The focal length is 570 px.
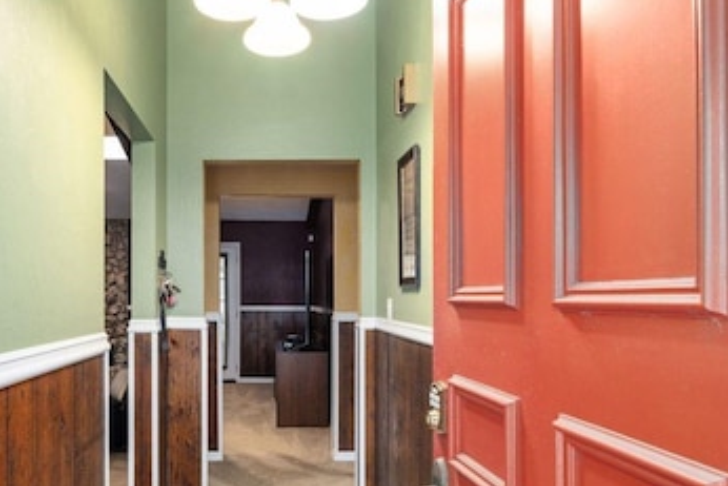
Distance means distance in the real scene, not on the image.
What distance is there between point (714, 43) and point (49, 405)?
54.0 inches

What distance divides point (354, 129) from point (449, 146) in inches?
85.0

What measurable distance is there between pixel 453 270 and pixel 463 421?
27 centimetres

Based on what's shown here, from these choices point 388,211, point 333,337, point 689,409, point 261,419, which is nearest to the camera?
point 689,409

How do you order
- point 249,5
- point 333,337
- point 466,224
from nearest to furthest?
1. point 466,224
2. point 249,5
3. point 333,337

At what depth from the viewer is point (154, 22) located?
2.73m

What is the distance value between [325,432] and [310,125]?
119 inches

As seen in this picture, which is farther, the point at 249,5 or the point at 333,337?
the point at 333,337

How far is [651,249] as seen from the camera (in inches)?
25.0

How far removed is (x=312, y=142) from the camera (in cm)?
318

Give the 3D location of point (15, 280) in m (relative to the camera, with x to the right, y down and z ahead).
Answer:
(-0.75, 0.08, 1.10)

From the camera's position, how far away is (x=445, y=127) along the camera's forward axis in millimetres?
1149

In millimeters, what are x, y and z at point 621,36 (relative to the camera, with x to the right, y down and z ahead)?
(270, -218, 709)

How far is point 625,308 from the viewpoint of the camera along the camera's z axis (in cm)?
65

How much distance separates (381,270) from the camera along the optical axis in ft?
10.0

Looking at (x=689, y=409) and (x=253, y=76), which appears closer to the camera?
(x=689, y=409)

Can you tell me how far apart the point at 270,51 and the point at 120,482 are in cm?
286

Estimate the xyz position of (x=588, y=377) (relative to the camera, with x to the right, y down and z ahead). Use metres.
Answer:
(0.25, 0.16, 0.70)

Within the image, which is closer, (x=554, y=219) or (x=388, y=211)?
(x=554, y=219)

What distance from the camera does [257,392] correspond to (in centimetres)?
724

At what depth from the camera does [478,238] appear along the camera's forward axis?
101 centimetres

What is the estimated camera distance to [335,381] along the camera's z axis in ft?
14.0

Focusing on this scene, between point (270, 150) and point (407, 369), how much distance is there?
142cm
